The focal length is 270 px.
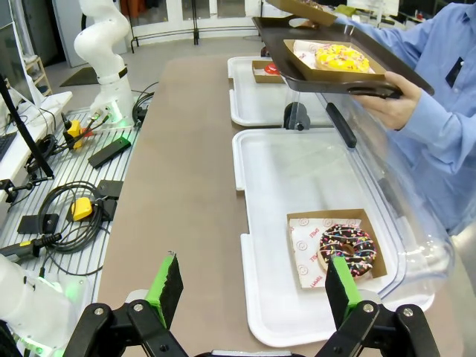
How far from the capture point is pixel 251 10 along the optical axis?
371.5 centimetres

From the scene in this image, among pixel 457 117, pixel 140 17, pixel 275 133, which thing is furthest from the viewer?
pixel 140 17

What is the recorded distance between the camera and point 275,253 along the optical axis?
42.0 cm

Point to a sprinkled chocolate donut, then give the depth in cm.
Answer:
(347, 249), 38.4 cm

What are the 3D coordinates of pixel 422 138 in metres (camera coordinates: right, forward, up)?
(0.269, 0.326, 0.068)

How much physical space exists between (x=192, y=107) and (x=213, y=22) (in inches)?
152.58

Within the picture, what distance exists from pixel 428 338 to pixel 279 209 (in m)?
0.42

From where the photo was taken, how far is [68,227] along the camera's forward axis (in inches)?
24.69

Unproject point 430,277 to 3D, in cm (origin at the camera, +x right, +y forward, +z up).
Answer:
(33.2, 36.3, -16.1)

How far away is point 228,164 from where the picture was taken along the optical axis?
1.880 ft

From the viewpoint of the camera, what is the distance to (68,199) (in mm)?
698

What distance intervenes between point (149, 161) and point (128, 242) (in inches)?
8.42

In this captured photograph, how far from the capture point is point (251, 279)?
37.3 centimetres

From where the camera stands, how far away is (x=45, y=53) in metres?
3.38

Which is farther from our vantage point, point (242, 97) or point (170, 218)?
point (242, 97)

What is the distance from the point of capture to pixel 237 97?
2.444 ft

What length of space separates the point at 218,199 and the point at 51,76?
450.6cm

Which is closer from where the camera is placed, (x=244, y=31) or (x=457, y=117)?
(x=457, y=117)
